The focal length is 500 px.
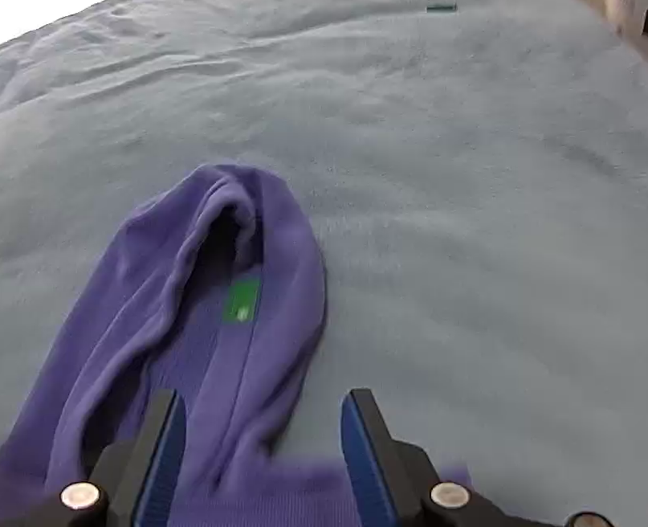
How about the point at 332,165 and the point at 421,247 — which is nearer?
the point at 421,247

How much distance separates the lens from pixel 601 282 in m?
0.327

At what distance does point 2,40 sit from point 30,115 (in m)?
0.562

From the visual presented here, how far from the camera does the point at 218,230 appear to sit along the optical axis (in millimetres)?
379

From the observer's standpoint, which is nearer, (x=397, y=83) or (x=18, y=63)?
(x=397, y=83)

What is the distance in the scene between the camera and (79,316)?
34.9cm

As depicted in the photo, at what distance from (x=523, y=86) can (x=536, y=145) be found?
9.4 cm

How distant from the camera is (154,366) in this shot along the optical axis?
0.322 m

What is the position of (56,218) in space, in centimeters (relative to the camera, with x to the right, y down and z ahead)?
(-28.0, -4.9, 46.0)

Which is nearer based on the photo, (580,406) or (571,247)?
(580,406)

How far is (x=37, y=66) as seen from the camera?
2.390 ft

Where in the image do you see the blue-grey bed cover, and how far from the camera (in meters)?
(503, 203), 0.386 meters

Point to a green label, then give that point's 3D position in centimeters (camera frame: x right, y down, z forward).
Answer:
[242, 301], at (-5.7, 2.7, 34.0)

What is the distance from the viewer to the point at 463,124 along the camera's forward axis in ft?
1.466

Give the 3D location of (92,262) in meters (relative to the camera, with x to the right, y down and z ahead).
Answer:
(-0.212, -0.002, 0.415)

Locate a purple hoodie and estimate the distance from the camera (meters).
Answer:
(213,267), 0.362 meters

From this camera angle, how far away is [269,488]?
0.274 metres

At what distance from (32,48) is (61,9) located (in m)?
0.172

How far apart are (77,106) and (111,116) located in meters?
0.085

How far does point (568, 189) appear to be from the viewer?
1.254ft
